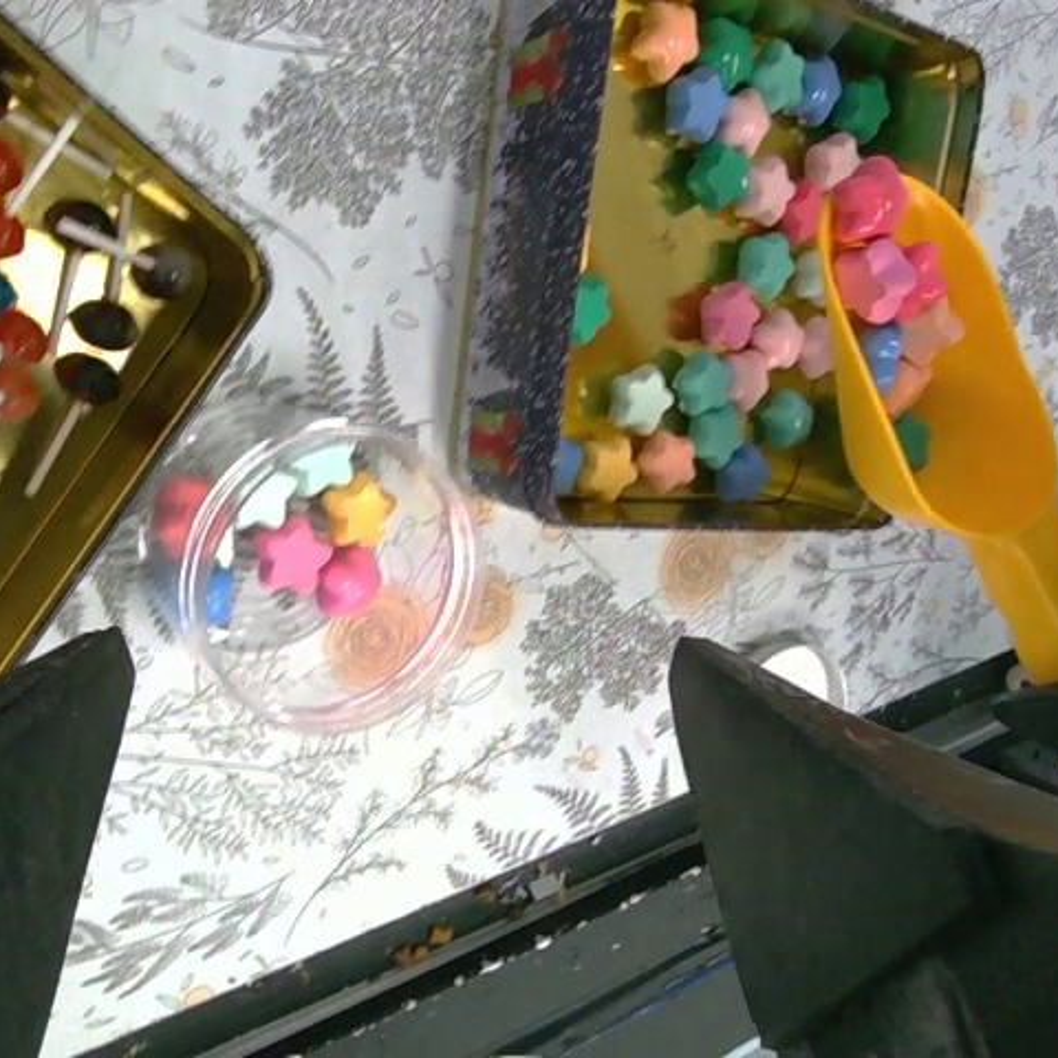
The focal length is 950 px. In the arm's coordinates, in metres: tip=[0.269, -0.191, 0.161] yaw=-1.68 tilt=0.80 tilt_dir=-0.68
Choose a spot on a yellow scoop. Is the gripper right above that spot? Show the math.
Yellow scoop: at (981, 494)
Going straight down, the gripper lands at: (169, 515)
Offset right in the image ≈ 0.235 m
Offset up in the image ≈ -0.001 m
Image right, in the arm's axes = (cos(yaw), sin(yaw)) = (cos(-1.68), sin(-1.68)) = (-0.109, -0.994)
Image up, in the arm's axes = (-sin(yaw), cos(yaw)) = (0.994, -0.109)
Move = offset right × image right + offset up × image up = 0.235 × (-0.109, -0.994) + (-0.001) × (0.994, -0.109) = (-0.027, -0.233) m
Target = tip + move = (0.269, -0.191) + (-0.027, -0.233) = (0.242, -0.424) m
Length of the move = √((-0.027)² + (-0.233)²) = 0.235 m
Lined up (within 0.02 m)? 0.235 ≥ 0.02, so no
